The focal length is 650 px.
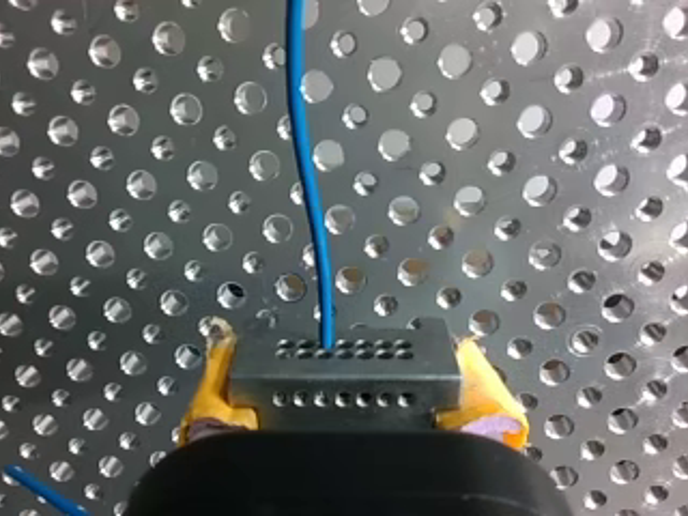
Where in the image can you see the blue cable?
[306, 162]

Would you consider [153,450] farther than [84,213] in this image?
Yes

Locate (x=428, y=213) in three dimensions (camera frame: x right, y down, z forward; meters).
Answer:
(0.026, -0.013, 0.198)

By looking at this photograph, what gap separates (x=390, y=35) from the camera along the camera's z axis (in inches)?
7.26

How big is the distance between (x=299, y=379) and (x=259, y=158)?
10.4 centimetres

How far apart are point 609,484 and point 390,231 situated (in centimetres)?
11.6

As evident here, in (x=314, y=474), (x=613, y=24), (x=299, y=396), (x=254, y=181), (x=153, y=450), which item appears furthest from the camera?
(x=153, y=450)

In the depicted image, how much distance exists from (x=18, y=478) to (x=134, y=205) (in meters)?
0.119

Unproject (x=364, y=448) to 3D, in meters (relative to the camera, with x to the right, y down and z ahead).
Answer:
(0.002, 0.023, 0.076)

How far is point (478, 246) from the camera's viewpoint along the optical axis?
20.0 cm

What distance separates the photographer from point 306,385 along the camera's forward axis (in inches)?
4.34

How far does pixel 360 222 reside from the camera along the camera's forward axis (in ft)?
0.659

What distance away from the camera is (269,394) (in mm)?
111

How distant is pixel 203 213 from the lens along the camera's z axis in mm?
205

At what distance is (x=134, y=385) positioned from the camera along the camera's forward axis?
8.92 inches

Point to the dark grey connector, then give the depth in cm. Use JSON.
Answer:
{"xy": [345, 364], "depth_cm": 11.3}

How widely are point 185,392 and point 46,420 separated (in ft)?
0.186

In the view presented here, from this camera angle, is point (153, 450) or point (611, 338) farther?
point (153, 450)

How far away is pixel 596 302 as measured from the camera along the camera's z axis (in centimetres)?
20.2
